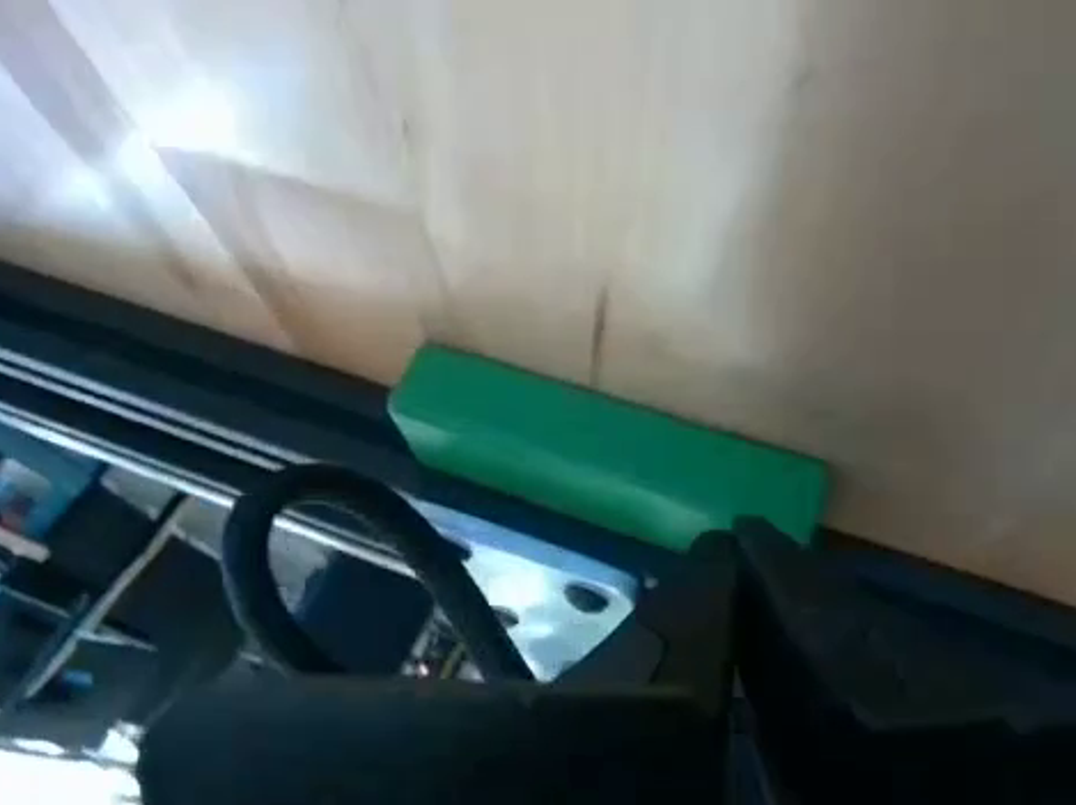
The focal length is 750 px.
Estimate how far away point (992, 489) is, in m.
0.115
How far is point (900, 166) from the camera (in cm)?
7.3
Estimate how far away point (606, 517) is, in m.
0.141
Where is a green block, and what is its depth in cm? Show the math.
Position in the image: (659, 478)
Opposite edges: (391, 396), (814, 526)
Size in the image = sqrt((814 - 391)**2 + (526 - 396)**2) = 443 px
Physical size ~ 7.8 cm
Distance from the camera = focal length * physical size / size in the image = 750 * 7.8 / 443 = 13.2 cm
